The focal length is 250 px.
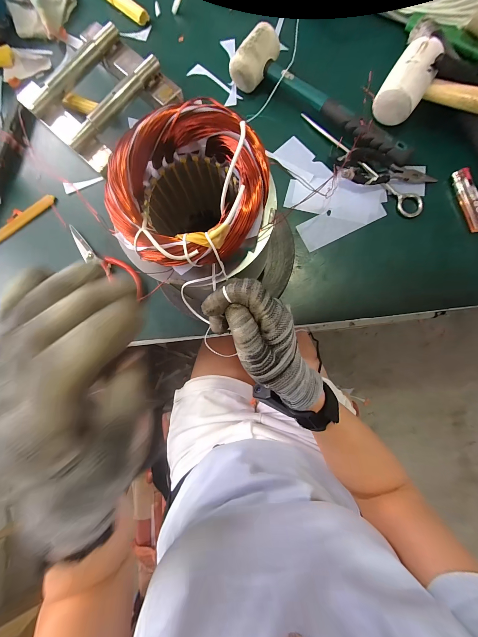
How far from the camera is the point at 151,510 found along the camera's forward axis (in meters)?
0.561

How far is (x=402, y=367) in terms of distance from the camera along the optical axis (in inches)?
38.69

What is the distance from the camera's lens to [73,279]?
12.4 centimetres

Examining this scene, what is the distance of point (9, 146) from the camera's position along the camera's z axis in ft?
1.316

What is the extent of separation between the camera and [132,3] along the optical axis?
0.413 meters

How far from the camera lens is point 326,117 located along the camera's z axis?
36.0 centimetres

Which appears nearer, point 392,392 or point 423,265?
point 423,265

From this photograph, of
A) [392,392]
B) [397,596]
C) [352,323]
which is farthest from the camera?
[392,392]

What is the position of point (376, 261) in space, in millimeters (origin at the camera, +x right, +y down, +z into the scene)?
(194, -80, 359)

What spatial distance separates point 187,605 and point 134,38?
721 mm

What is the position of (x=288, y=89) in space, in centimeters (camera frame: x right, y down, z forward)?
(7.2, -32.9, 36.7)

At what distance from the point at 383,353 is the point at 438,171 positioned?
0.768 m

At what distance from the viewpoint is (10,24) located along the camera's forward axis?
430mm

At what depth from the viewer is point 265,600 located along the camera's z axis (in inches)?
7.06

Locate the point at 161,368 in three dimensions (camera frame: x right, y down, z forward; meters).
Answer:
(-0.318, 0.207, 1.044)

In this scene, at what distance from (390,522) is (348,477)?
0.059 metres

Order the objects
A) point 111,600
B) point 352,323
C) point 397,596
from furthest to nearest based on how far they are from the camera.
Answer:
1. point 352,323
2. point 111,600
3. point 397,596

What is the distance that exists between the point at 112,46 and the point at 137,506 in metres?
0.852

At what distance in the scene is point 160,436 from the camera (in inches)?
21.58

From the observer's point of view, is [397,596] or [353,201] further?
[353,201]

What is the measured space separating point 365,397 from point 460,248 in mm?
835

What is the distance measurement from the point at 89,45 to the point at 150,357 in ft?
2.881

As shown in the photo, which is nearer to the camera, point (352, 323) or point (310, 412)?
point (310, 412)
